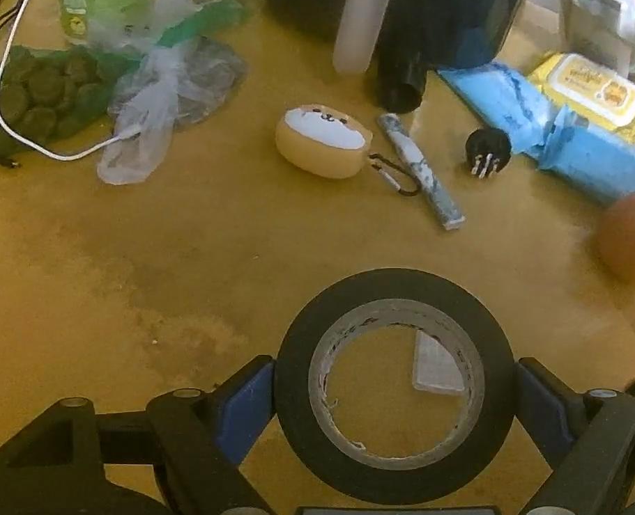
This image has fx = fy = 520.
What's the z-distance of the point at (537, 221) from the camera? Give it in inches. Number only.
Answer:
15.4
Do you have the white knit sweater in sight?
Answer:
no
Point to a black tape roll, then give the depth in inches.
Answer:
(300, 397), 5.4 inches
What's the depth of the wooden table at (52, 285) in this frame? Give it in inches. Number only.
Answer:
12.2
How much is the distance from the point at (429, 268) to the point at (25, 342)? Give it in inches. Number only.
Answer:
10.8
